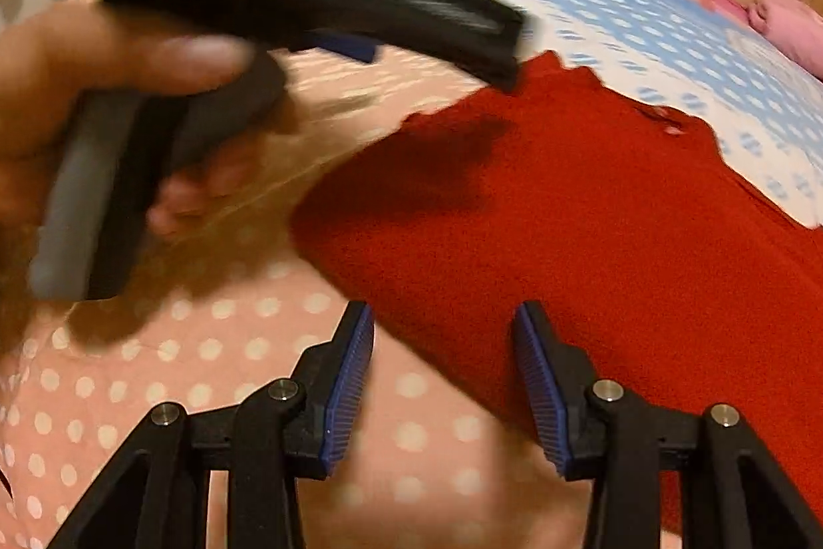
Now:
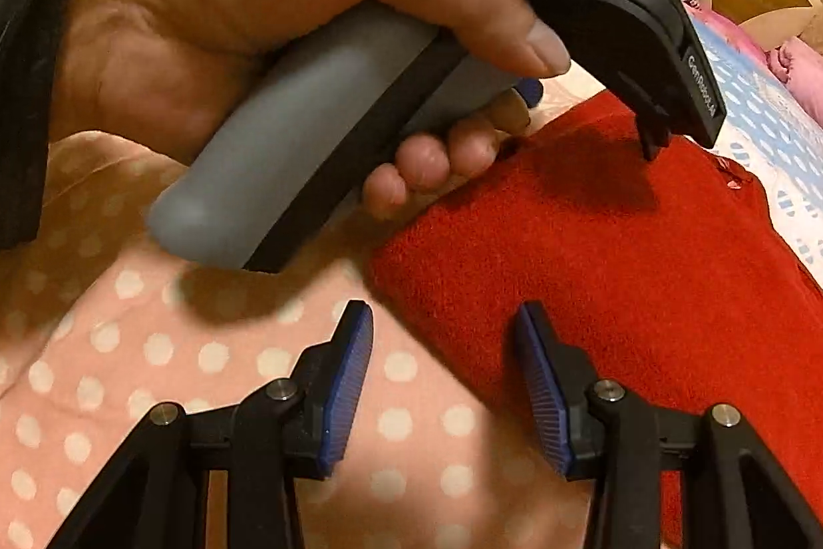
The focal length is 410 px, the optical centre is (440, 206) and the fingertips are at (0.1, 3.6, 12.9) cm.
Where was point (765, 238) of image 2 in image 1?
[718, 182]
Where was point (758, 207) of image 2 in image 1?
[706, 151]
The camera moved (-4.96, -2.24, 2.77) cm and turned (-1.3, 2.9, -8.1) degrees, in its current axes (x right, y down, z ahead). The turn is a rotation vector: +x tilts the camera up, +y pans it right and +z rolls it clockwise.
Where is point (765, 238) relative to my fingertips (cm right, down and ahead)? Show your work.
In image 1: (718, 182)
Lens distortion: too large to triangulate
Depth by eye ≈ 19.3 cm
Right of the camera ≈ 20.0 cm
Down from the camera ≈ 2.0 cm
From the fingertips = (right, down, depth) - fingertips = (20.0, 2.0, 19.3) - (0.1, 3.6, 12.9) = (19.9, -1.6, 6.4) cm
Would closing now pinch that exact spot? no
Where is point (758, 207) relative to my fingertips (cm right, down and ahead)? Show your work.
In image 1: (706, 151)
Lens distortion: too large to triangulate
Depth by eye ≈ 23.6 cm
Right of the camera ≈ 23.4 cm
Down from the camera ≈ 0.1 cm
From the fingertips = (right, down, depth) - fingertips = (23.4, 0.1, 23.6) - (0.1, 3.6, 12.9) = (23.3, -3.5, 10.7) cm
Would closing now pinch that exact spot? no
